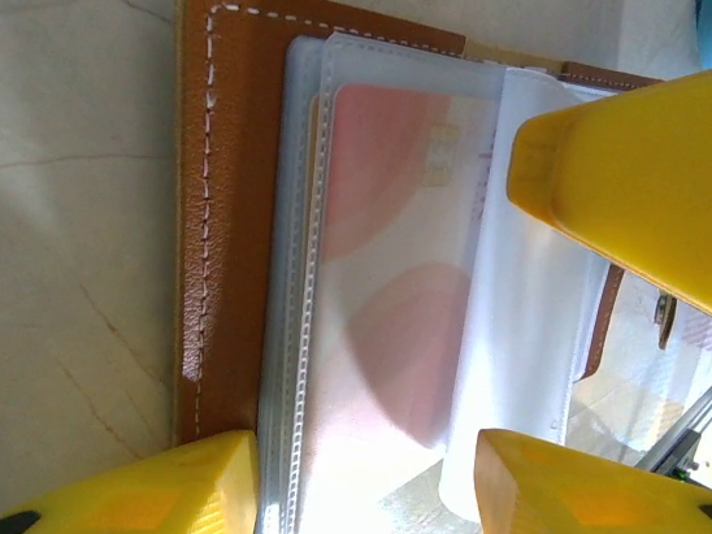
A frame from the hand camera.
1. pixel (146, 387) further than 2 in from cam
yes
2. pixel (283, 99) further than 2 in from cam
yes
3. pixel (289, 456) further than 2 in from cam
yes
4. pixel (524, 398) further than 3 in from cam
yes
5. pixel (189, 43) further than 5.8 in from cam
no
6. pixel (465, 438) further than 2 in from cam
yes
